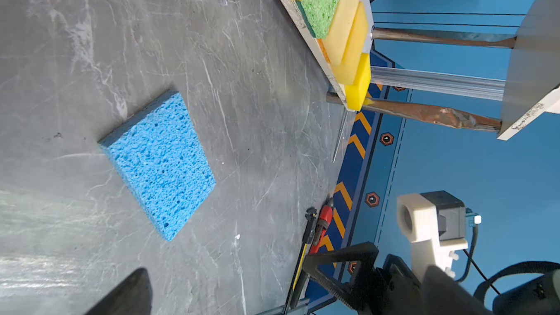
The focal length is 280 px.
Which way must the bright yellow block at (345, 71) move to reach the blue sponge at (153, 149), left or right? Left
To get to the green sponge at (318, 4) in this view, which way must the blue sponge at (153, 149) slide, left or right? Right
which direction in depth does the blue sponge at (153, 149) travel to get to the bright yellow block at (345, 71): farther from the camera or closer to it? Farther
